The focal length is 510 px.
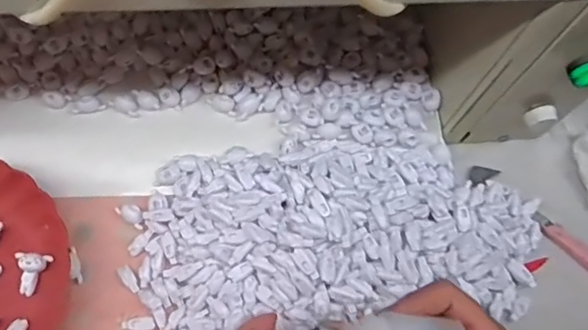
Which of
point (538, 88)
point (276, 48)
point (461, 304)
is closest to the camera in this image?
point (461, 304)

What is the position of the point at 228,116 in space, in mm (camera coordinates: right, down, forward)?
(-70, -51, 519)

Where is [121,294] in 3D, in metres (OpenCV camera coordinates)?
(-0.159, 0.119, 0.450)

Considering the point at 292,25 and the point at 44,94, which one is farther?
the point at 292,25

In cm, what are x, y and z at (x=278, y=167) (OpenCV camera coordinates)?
(-1.8, 0.2, 49.3)

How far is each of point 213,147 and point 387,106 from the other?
184 millimetres

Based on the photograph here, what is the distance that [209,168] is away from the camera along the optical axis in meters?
0.485

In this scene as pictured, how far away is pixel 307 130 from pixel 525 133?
0.215 m

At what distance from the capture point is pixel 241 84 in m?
0.514

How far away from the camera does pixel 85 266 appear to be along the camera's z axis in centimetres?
45.1

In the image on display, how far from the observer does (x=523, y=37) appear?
41.5 cm

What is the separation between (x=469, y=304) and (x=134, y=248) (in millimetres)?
288

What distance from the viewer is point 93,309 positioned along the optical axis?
440mm

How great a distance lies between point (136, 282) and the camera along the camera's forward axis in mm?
449

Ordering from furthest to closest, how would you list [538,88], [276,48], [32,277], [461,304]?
[276,48] > [538,88] > [32,277] > [461,304]

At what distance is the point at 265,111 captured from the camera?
520 millimetres

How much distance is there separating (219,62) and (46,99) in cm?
18.3

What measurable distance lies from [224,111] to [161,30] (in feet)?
0.389

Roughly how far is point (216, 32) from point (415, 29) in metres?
0.219

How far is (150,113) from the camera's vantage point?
1.673 feet

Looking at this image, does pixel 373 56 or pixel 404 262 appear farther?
pixel 373 56

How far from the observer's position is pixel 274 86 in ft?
1.729

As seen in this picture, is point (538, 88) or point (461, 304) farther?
point (538, 88)
